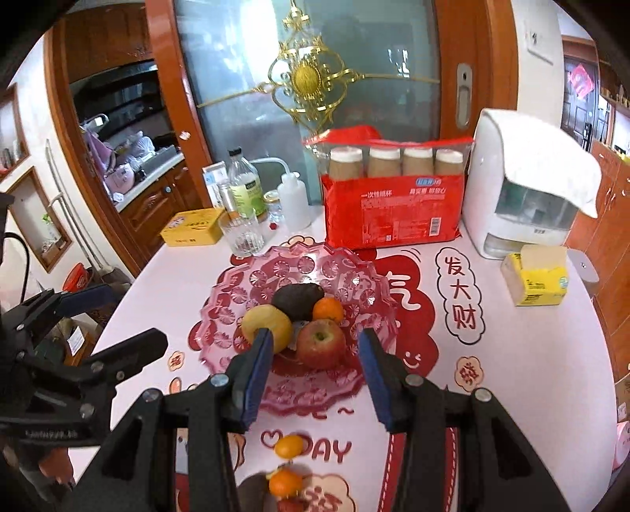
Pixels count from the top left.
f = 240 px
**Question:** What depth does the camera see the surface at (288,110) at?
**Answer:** 473 mm

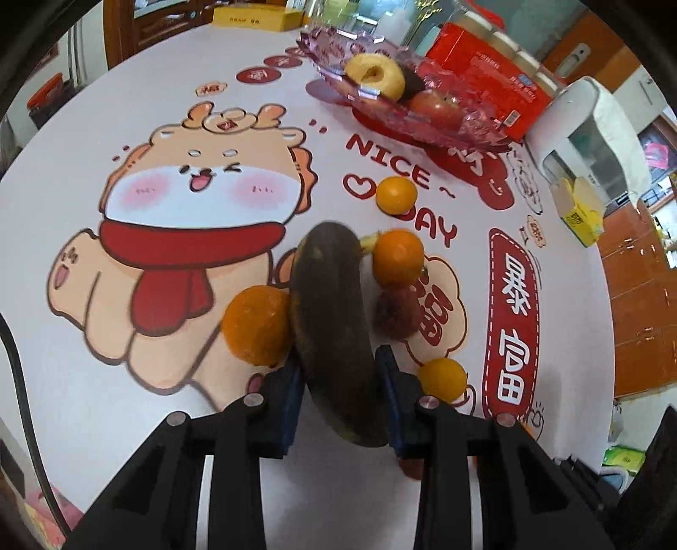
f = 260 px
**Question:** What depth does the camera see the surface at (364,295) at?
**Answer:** 172 mm

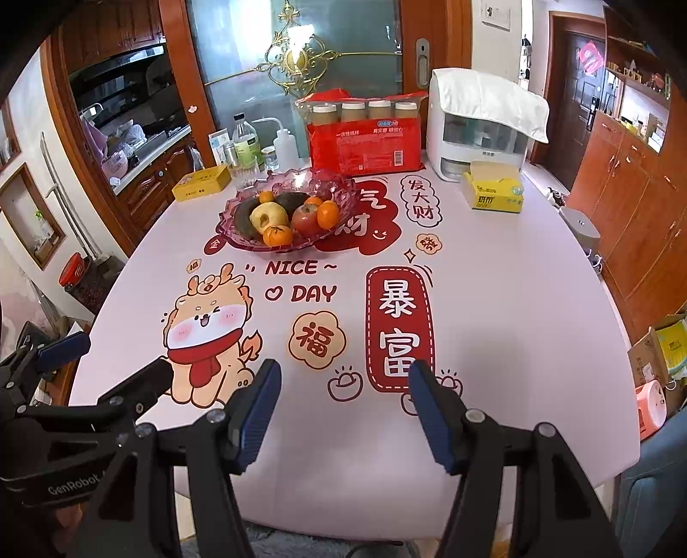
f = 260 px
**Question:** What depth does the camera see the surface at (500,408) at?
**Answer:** 274 mm

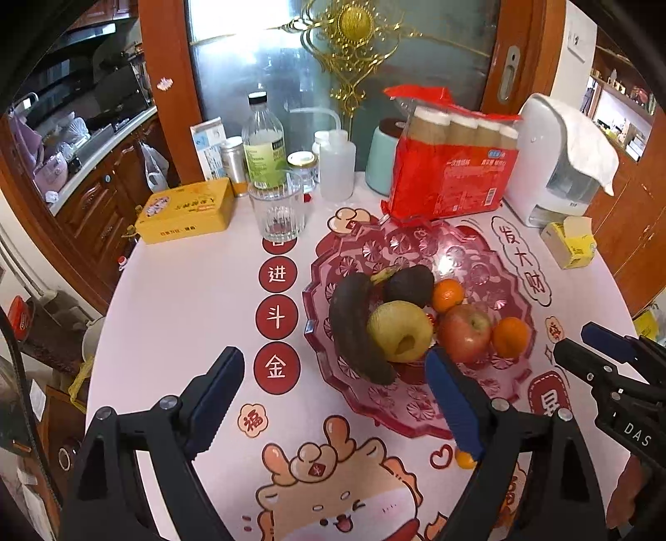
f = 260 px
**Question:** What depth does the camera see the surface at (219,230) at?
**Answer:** 402 mm

